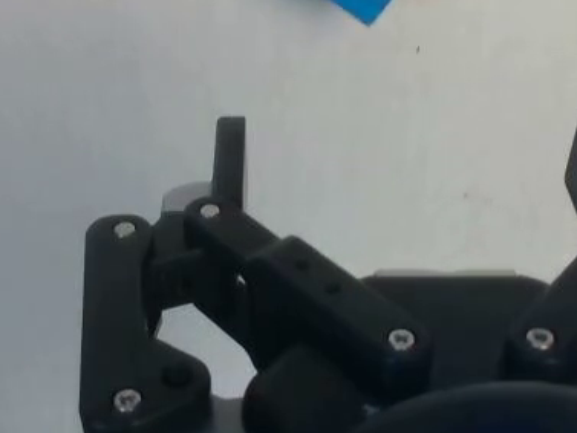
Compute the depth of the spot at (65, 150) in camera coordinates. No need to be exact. 0.53 m
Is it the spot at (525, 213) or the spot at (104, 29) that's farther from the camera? The spot at (525, 213)
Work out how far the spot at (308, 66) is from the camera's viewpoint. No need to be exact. 0.51 m
